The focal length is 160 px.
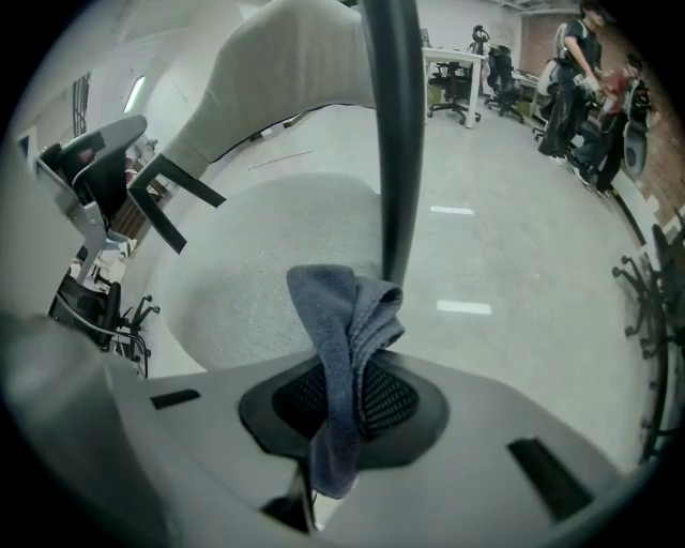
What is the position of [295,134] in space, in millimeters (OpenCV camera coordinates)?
(-704, -1878, 1831)

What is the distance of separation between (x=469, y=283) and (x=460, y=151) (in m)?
1.108

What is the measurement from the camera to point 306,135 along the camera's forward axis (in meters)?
1.694

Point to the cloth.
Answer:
(344, 333)

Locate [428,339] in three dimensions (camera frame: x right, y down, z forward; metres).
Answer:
(0.274, 0.239, 0.474)

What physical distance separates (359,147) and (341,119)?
117.0cm

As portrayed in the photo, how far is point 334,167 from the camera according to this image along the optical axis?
1134mm

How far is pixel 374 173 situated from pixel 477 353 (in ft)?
3.650

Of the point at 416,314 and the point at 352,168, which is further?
the point at 352,168

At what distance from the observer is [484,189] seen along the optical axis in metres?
0.701

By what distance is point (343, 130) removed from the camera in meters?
1.536

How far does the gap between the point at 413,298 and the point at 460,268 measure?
23.2 centimetres

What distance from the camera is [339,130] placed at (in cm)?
155.2

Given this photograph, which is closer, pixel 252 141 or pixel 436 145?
pixel 436 145

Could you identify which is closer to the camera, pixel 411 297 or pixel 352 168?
pixel 411 297

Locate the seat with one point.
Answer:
[269,258]

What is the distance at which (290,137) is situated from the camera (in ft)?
5.951

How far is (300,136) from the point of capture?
1735mm

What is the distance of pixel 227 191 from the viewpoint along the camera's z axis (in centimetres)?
146.3
